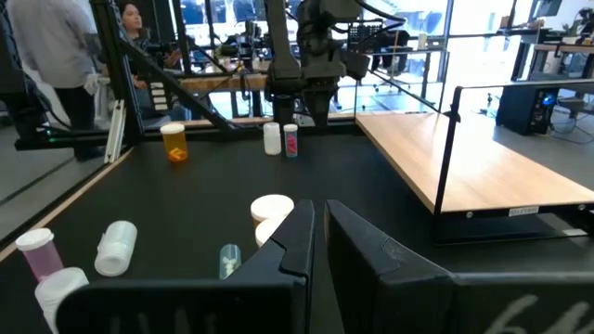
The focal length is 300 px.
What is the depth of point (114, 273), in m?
0.333
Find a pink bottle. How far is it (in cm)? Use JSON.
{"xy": [32, 245], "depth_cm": 25.1}
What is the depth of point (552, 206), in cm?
32.4
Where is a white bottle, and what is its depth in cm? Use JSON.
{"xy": [273, 149], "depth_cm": 63.2}
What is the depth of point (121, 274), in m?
0.335
